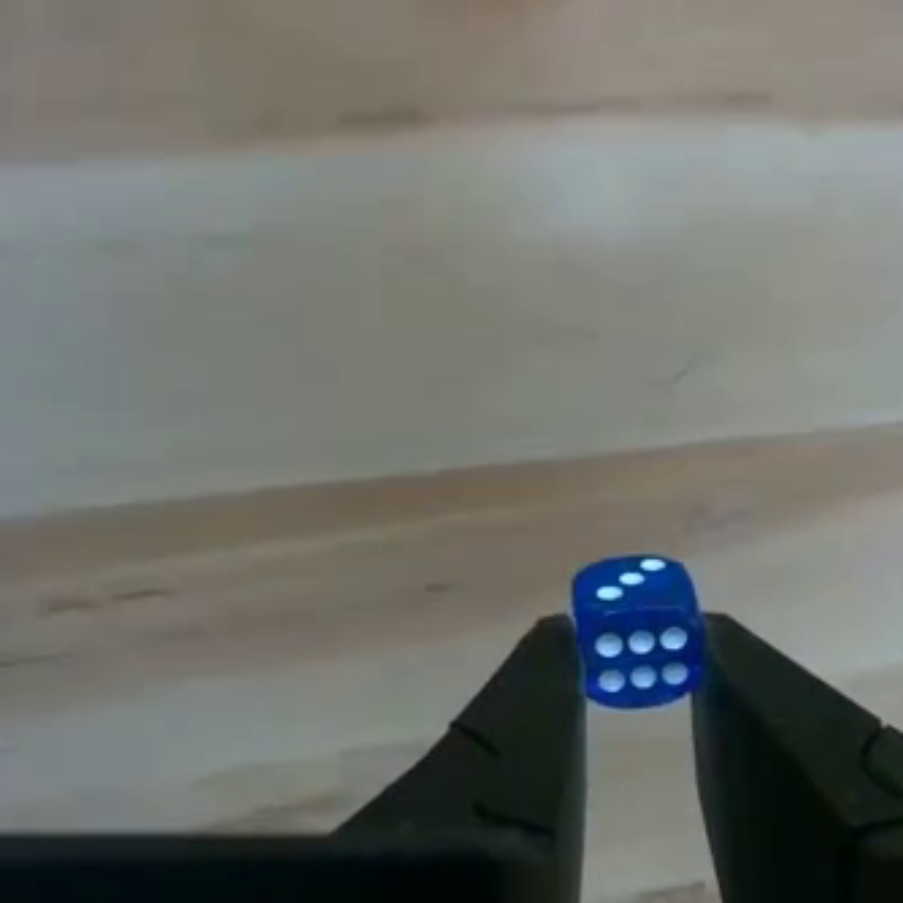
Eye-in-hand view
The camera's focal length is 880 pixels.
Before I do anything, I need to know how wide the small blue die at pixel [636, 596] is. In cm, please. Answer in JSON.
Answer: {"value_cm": 1.4}
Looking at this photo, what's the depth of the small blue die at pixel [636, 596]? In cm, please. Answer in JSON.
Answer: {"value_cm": 9.9}
